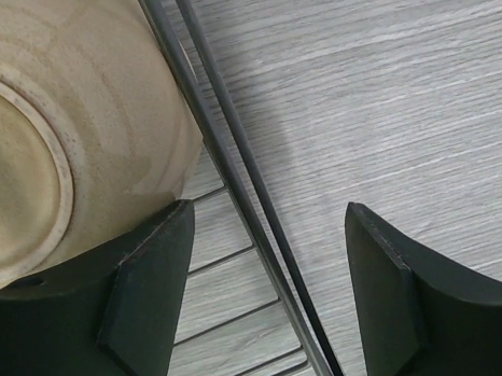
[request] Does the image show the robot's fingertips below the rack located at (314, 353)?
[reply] no
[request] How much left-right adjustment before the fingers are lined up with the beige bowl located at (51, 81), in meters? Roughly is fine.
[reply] left by 0.05
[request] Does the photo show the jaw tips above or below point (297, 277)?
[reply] above
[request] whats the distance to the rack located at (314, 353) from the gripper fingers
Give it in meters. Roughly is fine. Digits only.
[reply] 0.12
